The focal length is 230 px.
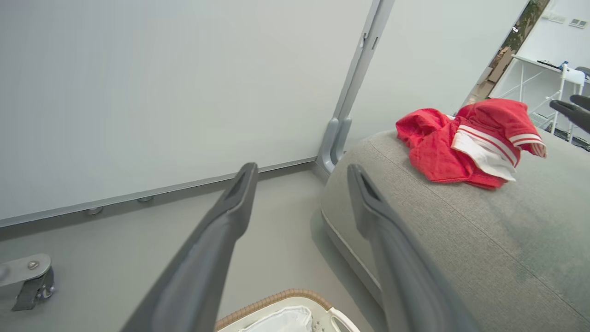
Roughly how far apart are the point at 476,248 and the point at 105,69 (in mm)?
646

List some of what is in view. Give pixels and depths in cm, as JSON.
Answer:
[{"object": "clothing", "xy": [442, 152], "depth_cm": 37.1}]

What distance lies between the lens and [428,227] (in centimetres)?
35.8

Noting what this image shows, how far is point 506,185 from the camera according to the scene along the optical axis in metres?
0.377

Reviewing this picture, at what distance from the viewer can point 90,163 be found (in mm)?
433

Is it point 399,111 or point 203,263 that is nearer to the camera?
point 203,263

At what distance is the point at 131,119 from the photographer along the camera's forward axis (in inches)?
16.91

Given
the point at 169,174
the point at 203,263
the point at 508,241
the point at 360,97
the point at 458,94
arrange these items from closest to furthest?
the point at 203,263, the point at 508,241, the point at 169,174, the point at 360,97, the point at 458,94

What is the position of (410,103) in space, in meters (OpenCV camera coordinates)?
(0.504, -0.244, 0.973)

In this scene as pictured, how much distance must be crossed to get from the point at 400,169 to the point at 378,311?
348 millimetres

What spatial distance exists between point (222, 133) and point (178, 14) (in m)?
0.264

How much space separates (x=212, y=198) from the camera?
661 mm

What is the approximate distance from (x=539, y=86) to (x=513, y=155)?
3185mm

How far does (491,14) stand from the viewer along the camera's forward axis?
893mm

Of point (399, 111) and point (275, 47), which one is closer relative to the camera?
point (275, 47)

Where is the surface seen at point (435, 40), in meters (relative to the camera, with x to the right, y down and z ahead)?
(0.514, -0.433, 0.803)

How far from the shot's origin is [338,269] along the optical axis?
57.5 centimetres

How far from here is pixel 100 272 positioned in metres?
0.439
